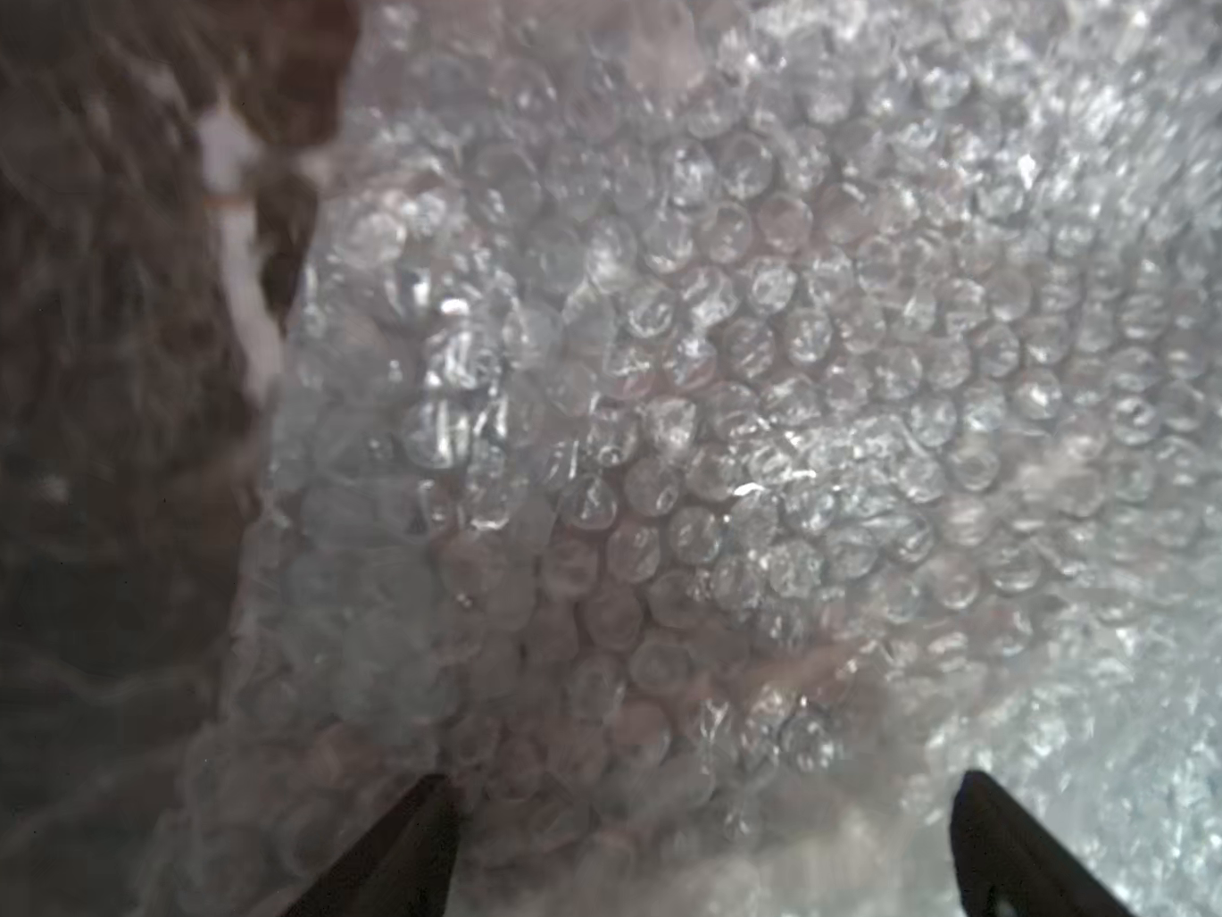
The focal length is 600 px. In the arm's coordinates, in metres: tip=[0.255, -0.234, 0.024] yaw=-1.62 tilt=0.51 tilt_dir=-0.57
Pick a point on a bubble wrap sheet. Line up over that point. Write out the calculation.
Bubble wrap sheet: pixel (926, 378)
Where the gripper would land: (681, 760)
Offset right in the image ≈ 0.047 m
Offset up in the image ≈ 0.064 m
Image right, in the arm's axes = (cos(yaw), sin(yaw)) = (cos(-1.62), sin(-1.62)) = (-0.049, -0.999)
Image up, in the arm's axes = (-sin(yaw), cos(yaw)) = (0.999, -0.049)
Move = offset right × image right + offset up × image up = 0.047 × (-0.049, -0.999) + 0.064 × (0.999, -0.049) = (0.062, -0.050) m
Goal = tip + move = (0.255, -0.234) + (0.062, -0.050) = (0.317, -0.284) m
Distance to move = √(0.062² + (-0.050)²) = 0.080 m
Lined up before the move (within 0.02 m)? 0.080 ≥ 0.02, so no
